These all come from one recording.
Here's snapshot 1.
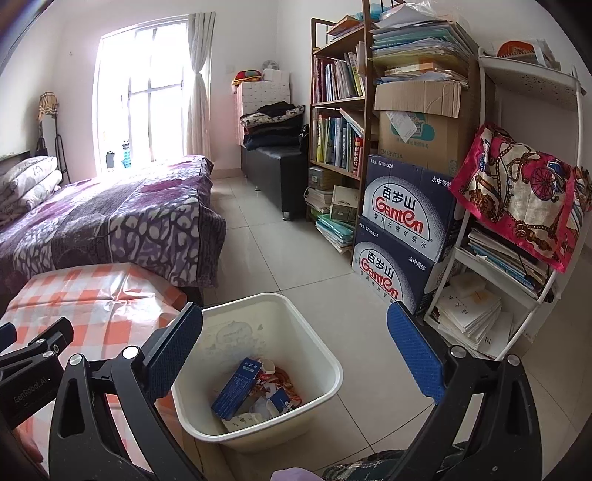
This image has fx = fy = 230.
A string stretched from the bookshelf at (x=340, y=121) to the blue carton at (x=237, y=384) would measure 104.0 cm.
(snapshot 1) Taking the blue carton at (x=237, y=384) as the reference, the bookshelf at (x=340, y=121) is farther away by 54.7 cm.
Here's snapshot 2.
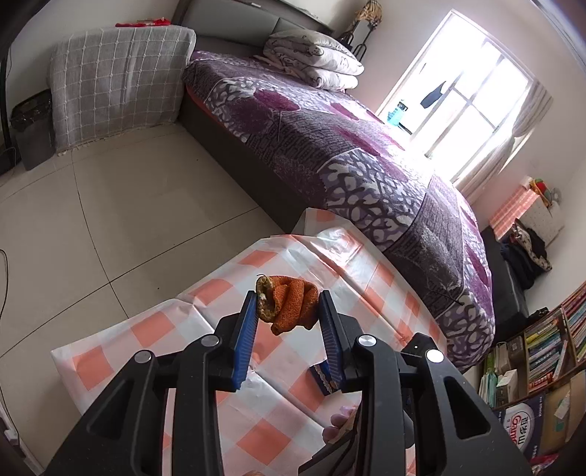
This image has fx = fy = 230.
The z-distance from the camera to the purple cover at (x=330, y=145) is 64.1 cm.
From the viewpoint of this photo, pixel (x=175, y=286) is 53.6 cm away.
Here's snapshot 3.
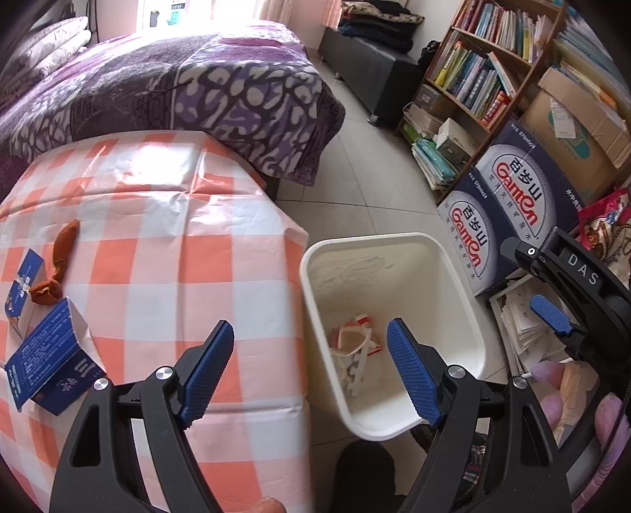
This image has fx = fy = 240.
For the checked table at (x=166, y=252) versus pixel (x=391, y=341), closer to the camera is pixel (x=391, y=341).
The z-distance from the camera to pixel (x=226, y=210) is 26.8 cm.
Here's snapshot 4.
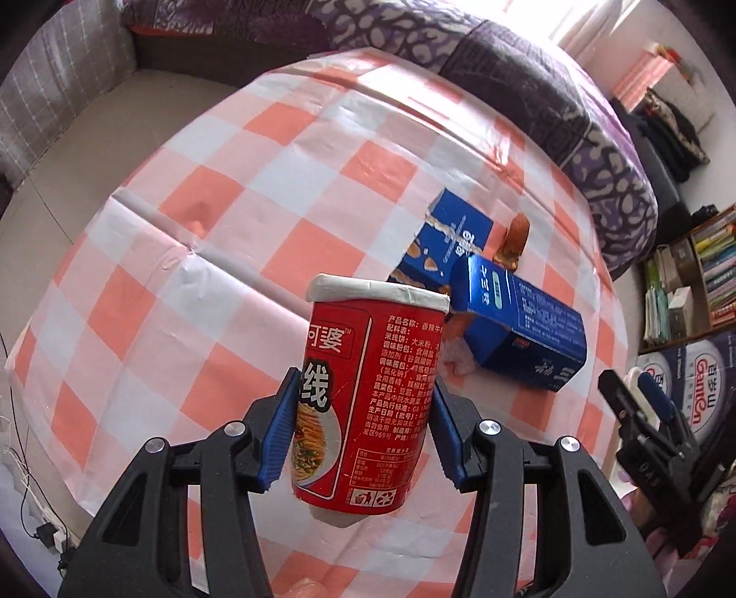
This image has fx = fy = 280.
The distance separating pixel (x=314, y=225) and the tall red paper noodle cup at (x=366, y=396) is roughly 15.1 cm.
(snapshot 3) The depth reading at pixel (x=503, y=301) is 57.7 cm.
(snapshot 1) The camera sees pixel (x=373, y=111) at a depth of 66.7 cm.
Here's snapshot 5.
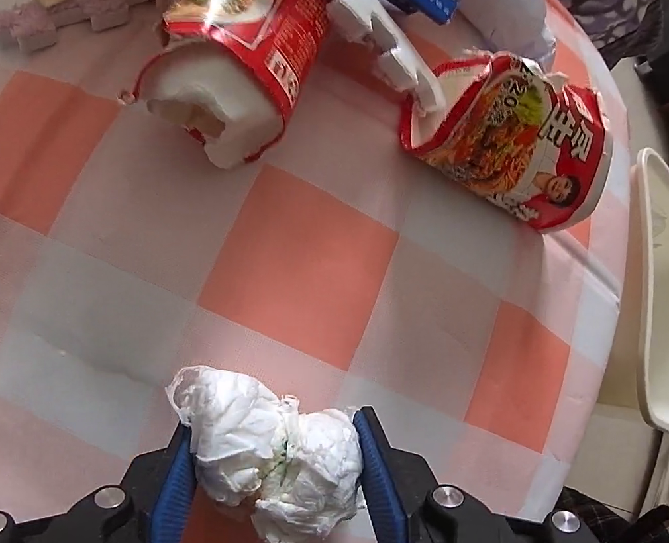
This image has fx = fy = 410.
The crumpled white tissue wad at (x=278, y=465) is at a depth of 9.8 cm.
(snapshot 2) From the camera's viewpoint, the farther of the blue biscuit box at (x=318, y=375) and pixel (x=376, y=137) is pixel (x=376, y=137).
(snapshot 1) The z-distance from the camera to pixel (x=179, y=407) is 19.4 cm.
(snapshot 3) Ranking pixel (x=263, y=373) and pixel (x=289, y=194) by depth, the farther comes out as pixel (x=289, y=194).
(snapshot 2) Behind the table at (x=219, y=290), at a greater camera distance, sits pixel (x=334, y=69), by 94.1 cm.
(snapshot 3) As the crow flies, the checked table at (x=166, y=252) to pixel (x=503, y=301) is 84.6 cm.
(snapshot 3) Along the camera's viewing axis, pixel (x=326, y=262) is 29.5 cm out.
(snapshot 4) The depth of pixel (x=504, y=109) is 33.9 cm.
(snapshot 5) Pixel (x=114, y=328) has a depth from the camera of 11.4 cm.
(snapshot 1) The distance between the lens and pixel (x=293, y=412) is 20.8 cm.
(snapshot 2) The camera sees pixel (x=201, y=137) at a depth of 90.4 cm.
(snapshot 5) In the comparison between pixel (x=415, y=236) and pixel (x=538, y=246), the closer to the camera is pixel (x=415, y=236).
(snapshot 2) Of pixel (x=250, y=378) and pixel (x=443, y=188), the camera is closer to pixel (x=250, y=378).
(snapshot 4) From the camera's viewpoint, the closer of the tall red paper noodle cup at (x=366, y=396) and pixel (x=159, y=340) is the tall red paper noodle cup at (x=366, y=396).
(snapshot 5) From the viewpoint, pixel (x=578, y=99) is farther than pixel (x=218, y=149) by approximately 2.5 cm.
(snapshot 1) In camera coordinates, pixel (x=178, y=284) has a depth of 52.7 cm.
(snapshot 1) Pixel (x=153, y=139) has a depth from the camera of 202.6 cm.
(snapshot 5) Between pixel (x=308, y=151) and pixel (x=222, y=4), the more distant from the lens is pixel (x=308, y=151).
